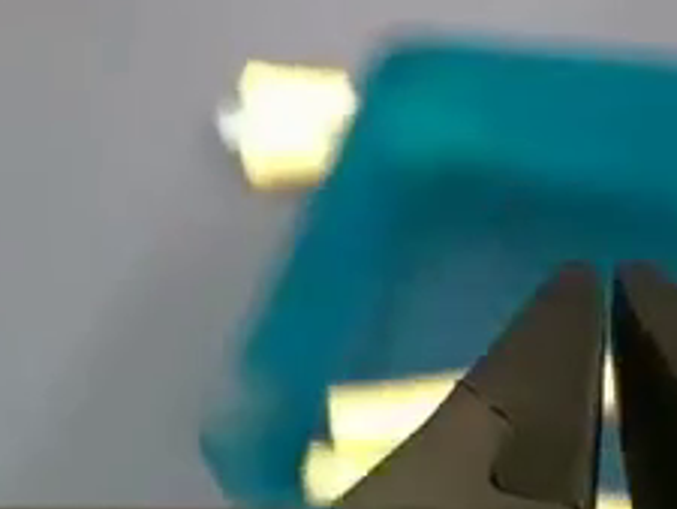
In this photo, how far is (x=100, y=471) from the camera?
0.356 m

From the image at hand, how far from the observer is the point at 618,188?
386 millimetres

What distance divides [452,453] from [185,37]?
1.490 feet

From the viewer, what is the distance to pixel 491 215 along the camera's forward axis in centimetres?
38.9

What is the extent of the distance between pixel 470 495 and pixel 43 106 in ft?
1.476

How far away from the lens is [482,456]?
2.58 inches

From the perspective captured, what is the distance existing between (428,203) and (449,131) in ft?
0.102

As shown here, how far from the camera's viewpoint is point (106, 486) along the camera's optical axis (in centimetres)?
35.3

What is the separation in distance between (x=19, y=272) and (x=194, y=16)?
16.1 cm

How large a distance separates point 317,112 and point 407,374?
13.6 centimetres

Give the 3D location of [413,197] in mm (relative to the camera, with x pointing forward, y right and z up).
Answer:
(402, 32, 24)

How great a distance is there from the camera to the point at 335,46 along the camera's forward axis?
475 millimetres

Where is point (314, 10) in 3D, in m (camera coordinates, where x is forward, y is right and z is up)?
(0.495, -0.011, 0.123)

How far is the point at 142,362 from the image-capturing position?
0.381m

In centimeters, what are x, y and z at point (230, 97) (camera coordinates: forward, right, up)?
(46.4, -4.7, 7.3)

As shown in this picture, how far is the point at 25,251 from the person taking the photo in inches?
16.76

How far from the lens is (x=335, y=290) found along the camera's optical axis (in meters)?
0.359

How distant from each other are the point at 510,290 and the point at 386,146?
0.257 ft
